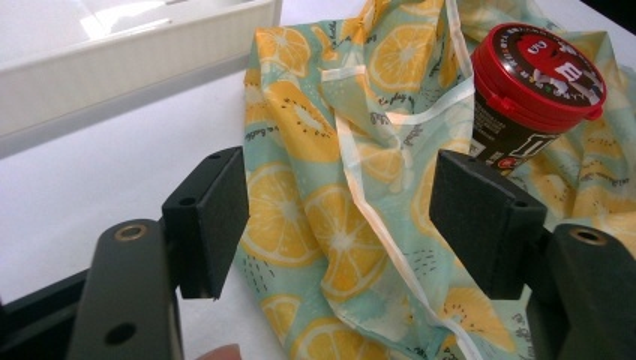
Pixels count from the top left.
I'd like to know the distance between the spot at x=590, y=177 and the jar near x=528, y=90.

8.9 cm.

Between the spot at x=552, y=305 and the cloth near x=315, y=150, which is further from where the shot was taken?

The cloth near x=315, y=150.

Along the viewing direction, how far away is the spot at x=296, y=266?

14.4 cm.

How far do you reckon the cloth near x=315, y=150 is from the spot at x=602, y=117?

18.5 cm.

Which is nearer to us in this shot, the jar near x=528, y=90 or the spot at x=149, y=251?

The spot at x=149, y=251.

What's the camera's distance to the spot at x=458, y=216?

9.4 cm.

